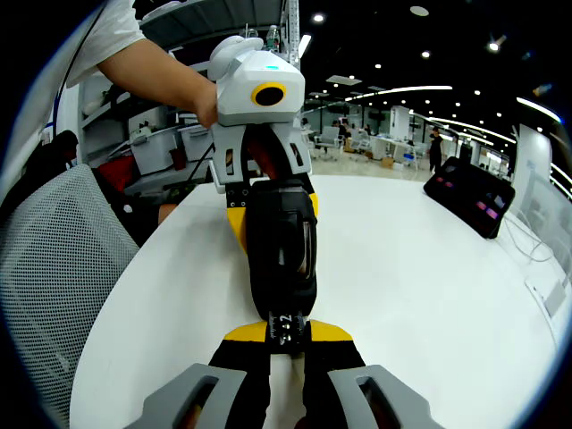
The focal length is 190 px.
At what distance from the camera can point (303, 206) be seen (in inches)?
4.69

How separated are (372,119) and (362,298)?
6152 millimetres

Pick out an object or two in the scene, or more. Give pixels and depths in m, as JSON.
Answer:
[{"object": "blade", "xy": [286, 328], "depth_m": 0.112}]

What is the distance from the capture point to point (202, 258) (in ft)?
0.648

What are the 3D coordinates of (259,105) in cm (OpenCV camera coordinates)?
(-2.1, -9.0, 11.7)

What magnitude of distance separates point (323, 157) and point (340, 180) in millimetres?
3553

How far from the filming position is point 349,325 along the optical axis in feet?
0.403

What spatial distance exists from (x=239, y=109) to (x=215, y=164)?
2.17 inches

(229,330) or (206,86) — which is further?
(206,86)

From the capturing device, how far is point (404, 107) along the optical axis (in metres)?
3.732

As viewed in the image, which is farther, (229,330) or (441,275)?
(441,275)

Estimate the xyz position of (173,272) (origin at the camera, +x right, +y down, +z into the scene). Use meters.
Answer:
(-0.125, 0.049, 0.175)

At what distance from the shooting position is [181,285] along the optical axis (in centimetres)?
16.0

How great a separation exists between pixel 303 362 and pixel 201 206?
0.311 m

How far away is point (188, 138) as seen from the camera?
937 millimetres

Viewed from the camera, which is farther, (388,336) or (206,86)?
(206,86)

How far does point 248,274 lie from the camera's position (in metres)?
0.179

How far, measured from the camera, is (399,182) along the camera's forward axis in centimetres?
45.1
